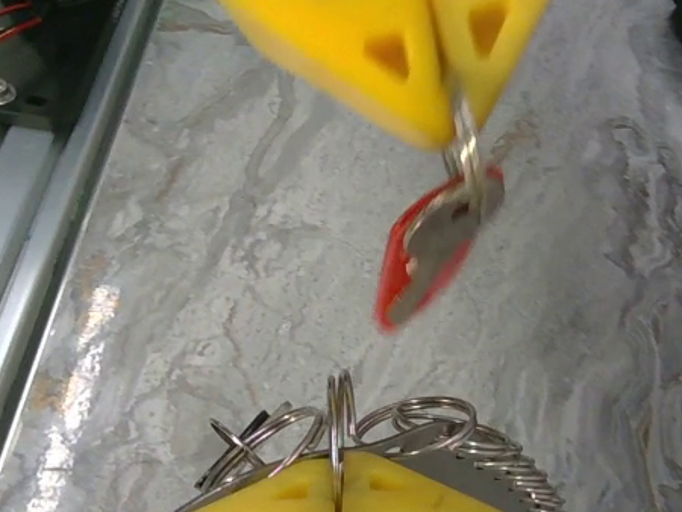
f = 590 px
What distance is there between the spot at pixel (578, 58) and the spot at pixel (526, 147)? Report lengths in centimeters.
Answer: I get 8.7 centimeters.
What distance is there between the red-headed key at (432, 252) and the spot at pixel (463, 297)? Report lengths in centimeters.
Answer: I get 18.6 centimeters.
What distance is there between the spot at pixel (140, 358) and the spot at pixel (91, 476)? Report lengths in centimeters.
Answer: I get 4.8 centimeters.
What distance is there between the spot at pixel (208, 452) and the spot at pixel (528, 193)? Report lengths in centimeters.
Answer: I get 20.2 centimeters.
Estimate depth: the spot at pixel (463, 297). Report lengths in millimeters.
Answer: 276 millimeters.
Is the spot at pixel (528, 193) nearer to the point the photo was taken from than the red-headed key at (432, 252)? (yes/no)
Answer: no
